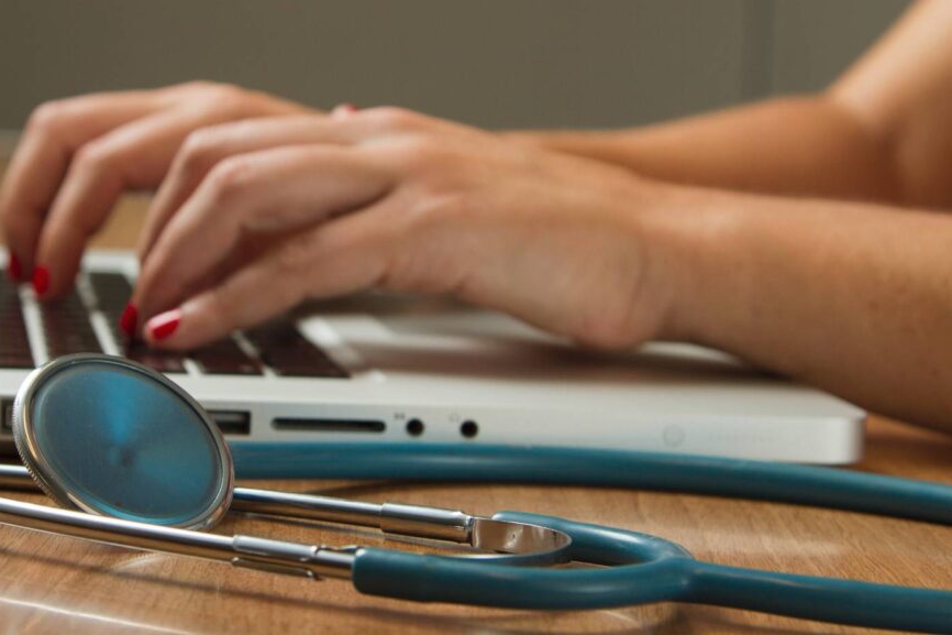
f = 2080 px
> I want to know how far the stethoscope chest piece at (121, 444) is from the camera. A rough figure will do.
Approx. 38 cm.
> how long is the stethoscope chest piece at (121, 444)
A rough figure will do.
Approx. 4 cm.
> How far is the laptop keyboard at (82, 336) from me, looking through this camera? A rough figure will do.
Approx. 53 cm.
